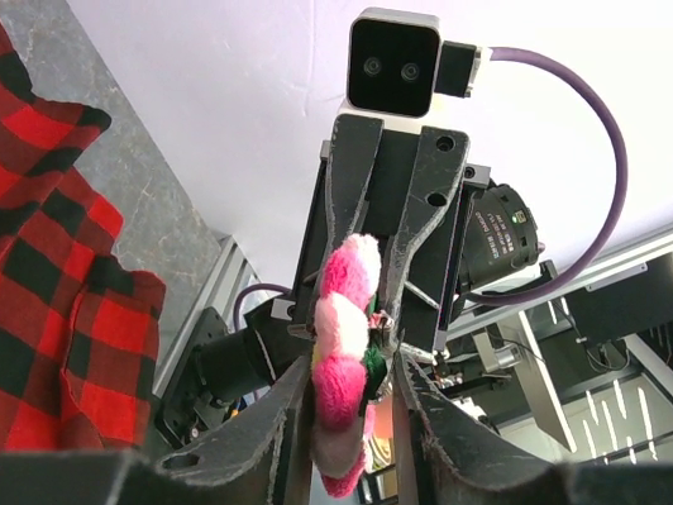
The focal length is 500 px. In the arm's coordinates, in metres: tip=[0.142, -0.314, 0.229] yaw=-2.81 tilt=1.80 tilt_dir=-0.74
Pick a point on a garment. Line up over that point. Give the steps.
Garment: at (53, 328)
Going straight down, the gripper lands: left of the picture
Offset right in the picture ≈ -0.041 m, after correcting for the viewing angle (in raw pixels, the point is right of the landing spot)
Offset up in the picture ≈ 0.180 m
Picture right, in the arm's axes = (cos(yaw), sin(yaw)) = (cos(-2.81), sin(-2.81)) = (-0.946, -0.326)
Picture up, in the arm's axes = (-sin(yaw), cos(yaw)) = (0.326, -0.946)
Move = offset right · picture right + offset up · picture up = -0.041 · (-0.946, -0.326) + 0.180 · (0.326, -0.946) = (0.097, -0.157) m
Target = tip + move = (0.142, -0.314) + (0.097, -0.157) = (0.239, -0.471) m
Length of the move = √(0.097² + (-0.157)²) = 0.185 m
Lined up to begin with (within 0.02 m)? 0.185 ≥ 0.02, so no
